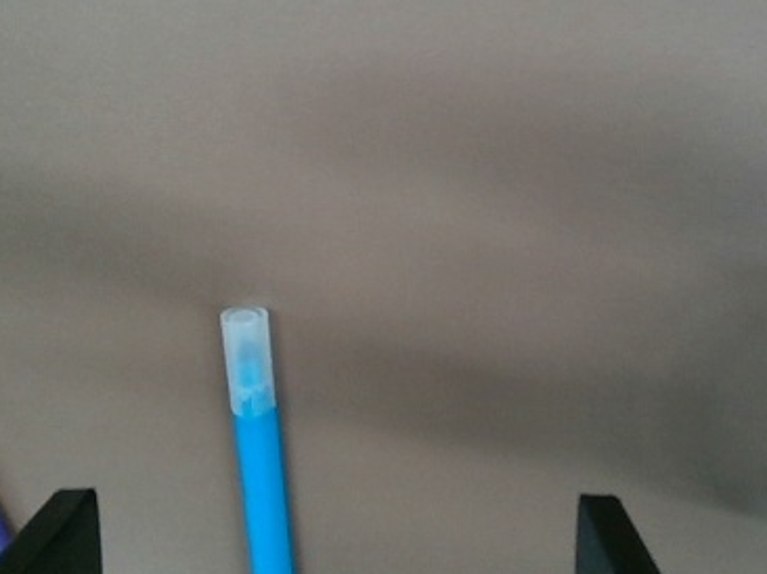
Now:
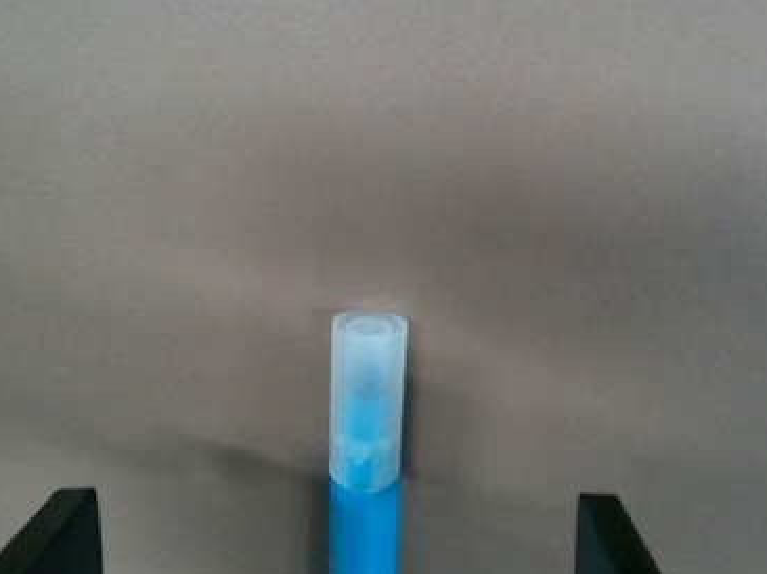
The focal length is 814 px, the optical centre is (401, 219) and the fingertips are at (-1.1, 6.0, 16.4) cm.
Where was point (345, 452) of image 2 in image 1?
[236, 393]
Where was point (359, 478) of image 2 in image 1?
[246, 409]
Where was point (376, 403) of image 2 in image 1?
[251, 362]
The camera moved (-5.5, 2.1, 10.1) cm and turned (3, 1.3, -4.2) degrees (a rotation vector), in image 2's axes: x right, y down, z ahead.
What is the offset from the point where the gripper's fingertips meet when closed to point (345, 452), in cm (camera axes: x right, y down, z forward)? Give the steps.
In image 1: (236, 393)
Lens distortion: small
With the camera's turn undone = (236, 393) rotated by (-3, -1.3, 4.2) degrees = (200, 426)
Parallax in x = 200 - 345 = -145 px
Pixels from centre = 200 - 401 = -201 px
Depth = (focal length * move right - pixels from centre * move ahead) / parallax = (814 * (-5.5) - (-201) * 10.1) / (-145) = (-4477 - (-2030.1)) / (-145) = -2446.9 / (-145) = 16.9 cm
Right of the camera = (x - centre x) * depth / focal length = (345 - 401) * 16.9 / 814 = -1.2 cm
Down from the camera = (y - centre y) * depth / focal length = (452 - 219) * 16.9 / 814 = 4.8 cm
Offset = (right, down, depth) - fingertips = (-1.2, 4.8, 16.9) - (-1.1, 6.0, 16.4) = (-0.1, -1.2, 0.5) cm
Is that point where the fingertips would close? maybe
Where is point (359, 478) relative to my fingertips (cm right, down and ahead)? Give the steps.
In image 1: (246, 409)
Lens distortion: small
With the camera's turn undone = (246, 409) rotated by (-3, -1.3, 4.2) degrees = (209, 443)
Parallax in x = 209 - 359 = -150 px
Pixels from centre = 209 - 401 = -192 px
Depth = (focal length * move right - pixels from centre * move ahead) / parallax = (814 * (-5.5) - (-192) * 10.1) / (-150) = (-4477 - (-1939.2)) / (-150) = -2537.8 / (-150) = 16.9 cm
Right of the camera = (x - centre x) * depth / focal length = (359 - 401) * 16.9 / 814 = -0.9 cm
Down from the camera = (y - centre y) * depth / focal length = (478 - 219) * 16.9 / 814 = 5.4 cm
Offset = (right, down, depth) - fingertips = (-0.9, 5.4, 16.9) - (-1.1, 6.0, 16.4) = (0.2, -0.6, 0.5) cm
Is that point where the fingertips would close? maybe
